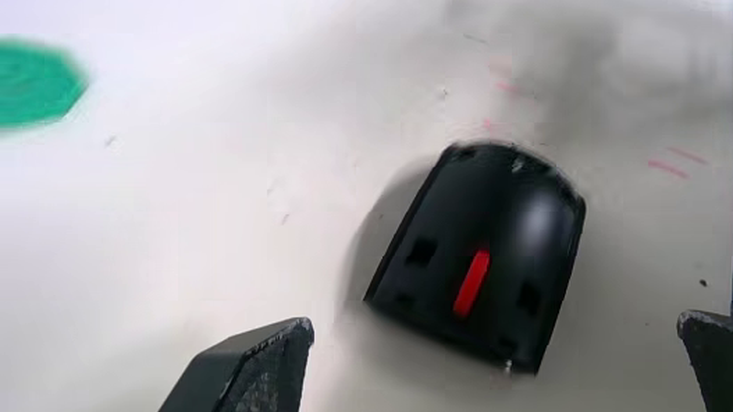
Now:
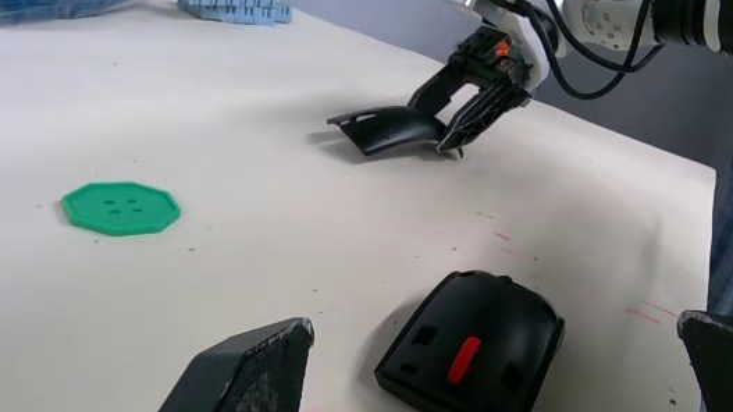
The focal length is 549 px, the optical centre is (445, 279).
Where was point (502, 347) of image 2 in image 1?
[516, 259]
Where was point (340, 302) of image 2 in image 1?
[310, 195]
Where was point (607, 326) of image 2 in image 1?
[628, 189]
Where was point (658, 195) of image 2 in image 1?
out of view
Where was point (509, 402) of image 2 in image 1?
[528, 330]
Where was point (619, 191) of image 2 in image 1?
out of view
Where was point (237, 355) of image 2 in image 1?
on the gripper
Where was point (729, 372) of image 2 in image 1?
on the gripper
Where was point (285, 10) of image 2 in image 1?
out of view
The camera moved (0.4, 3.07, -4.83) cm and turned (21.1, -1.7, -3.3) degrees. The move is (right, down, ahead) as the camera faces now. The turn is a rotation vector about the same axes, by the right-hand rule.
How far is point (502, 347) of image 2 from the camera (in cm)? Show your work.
Match in image 1: (516, 259)
Lens distortion: small
Without the rotation = (516, 259) rotated by (-21.1, 1.7, 3.3) degrees = (532, 474)
Parallax in y = 474 - 347 = 127 px
Pixels from centre = 474 - 279 = 195 px
Depth = (focal length * move down - pixels from centre * move ahead) / parallax = (549 * 3.07 - 195 * (-4.83)) / 127 = (1685.43 - (-941.85)) / 127 = 2627.28 / 127 = 20.7 cm
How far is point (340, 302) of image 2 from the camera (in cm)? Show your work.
Match in image 1: (310, 195)
Lens distortion: small
Without the rotation = (310, 195) rotated by (-21.1, 1.7, 3.3) degrees = (325, 392)
Parallax in y = 392 - 302 = 90 px
Pixels from centre = 392 - 279 = 113 px
Depth = (focal length * move down - pixels from centre * move ahead) / parallax = (549 * 3.07 - 113 * (-4.83)) / 90 = (1685.43 - (-545.79)) / 90 = 2231.22 / 90 = 24.8 cm
